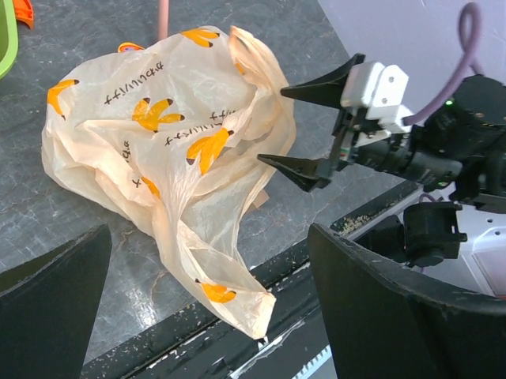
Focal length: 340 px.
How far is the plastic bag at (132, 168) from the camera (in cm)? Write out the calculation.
Physical size ≈ 25.6 cm
Edge pixels: (42, 157), (264, 185)
Size in pixels = √((264 − 42)² + (185 − 157)²) = 224 px
Depth = focal length × physical size / size in pixels = 340 × 25.6 / 224 = 38.9 cm
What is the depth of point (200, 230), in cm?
41.6
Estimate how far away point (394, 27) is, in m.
0.74
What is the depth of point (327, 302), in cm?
12.4
